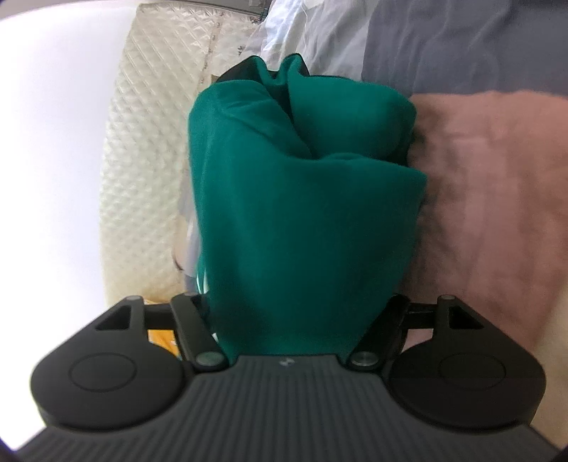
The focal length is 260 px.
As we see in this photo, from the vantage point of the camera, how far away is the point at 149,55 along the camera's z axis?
0.723 m

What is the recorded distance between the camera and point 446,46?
101mm

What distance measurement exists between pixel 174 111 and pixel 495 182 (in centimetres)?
96.1

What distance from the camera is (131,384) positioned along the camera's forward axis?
0.042m

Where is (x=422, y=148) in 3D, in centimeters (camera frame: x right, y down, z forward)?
(7.3, -3.9, 12.7)

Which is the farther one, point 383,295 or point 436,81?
point 436,81

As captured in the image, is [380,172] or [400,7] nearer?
[380,172]

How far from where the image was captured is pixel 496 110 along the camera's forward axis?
0.267ft

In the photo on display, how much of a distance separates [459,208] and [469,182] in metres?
0.013

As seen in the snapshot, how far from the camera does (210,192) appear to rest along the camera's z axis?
3.82 inches

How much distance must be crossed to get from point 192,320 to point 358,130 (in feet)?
0.316

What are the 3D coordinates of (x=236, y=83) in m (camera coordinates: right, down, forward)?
(-0.025, -0.064, 0.112)

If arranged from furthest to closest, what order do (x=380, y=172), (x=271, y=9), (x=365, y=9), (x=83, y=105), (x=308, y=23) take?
1. (x=83, y=105)
2. (x=271, y=9)
3. (x=308, y=23)
4. (x=365, y=9)
5. (x=380, y=172)

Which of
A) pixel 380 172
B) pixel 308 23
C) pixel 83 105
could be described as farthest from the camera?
pixel 83 105

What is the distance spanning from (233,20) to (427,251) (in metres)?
1.044

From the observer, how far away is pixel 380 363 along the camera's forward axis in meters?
0.055

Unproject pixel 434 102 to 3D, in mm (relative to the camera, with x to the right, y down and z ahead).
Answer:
(80, -64, 118)

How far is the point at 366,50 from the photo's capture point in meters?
0.177

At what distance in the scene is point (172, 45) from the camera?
735mm

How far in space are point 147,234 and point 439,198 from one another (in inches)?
40.87

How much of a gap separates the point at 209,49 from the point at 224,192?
951mm

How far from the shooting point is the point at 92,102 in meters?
0.771
